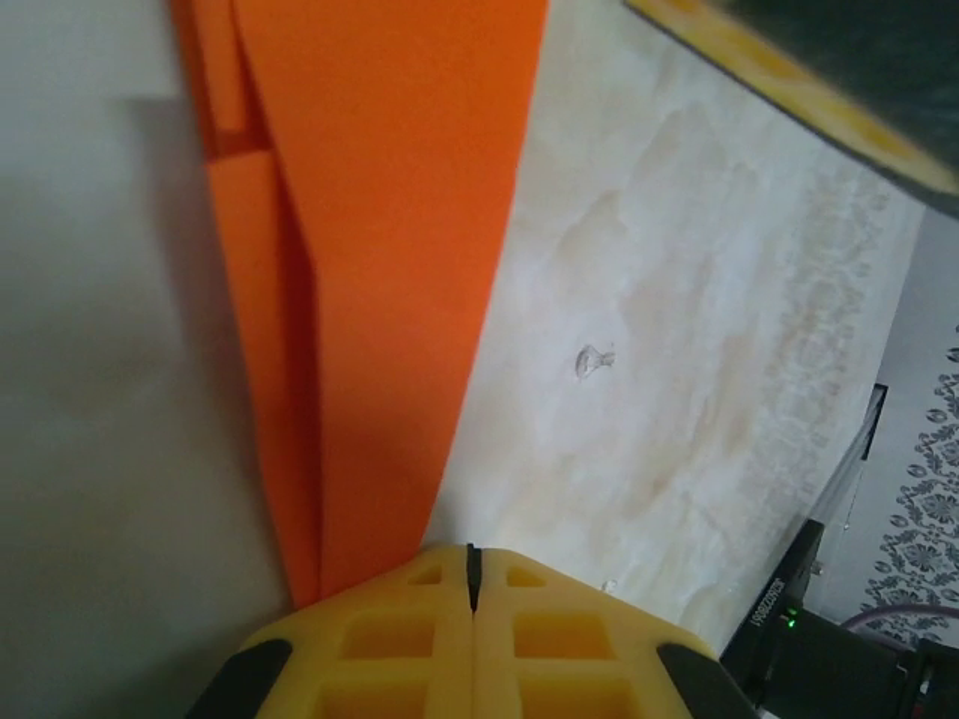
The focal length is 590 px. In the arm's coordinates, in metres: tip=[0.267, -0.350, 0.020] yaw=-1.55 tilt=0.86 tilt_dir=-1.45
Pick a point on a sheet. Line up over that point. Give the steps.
Sheet: pixel (390, 225)
Spot straight below the gripper: (453, 566)
Gap right in the image: about -0.014 m
Gap up in the image: about 0.057 m
Image right, in the arm's axes = (cos(yaw), sin(yaw)) = (cos(-1.55), sin(-1.55)) = (0.021, -1.000)
Image up, in the arm's axes = (-sin(yaw), cos(yaw)) = (1.000, 0.021)
Move = gap right * image right + gap up * image up = -0.014 * (0.021, -1.000) + 0.057 * (1.000, 0.021) = (0.057, 0.015) m
New position = tip + move = (0.267, -0.350) + (0.057, 0.015) = (0.324, -0.335) m
Length of the move = sqrt(0.057^2 + 0.015^2) = 0.059 m
Lined up already (within 0.02 m)? 0.059 >= 0.02, so no
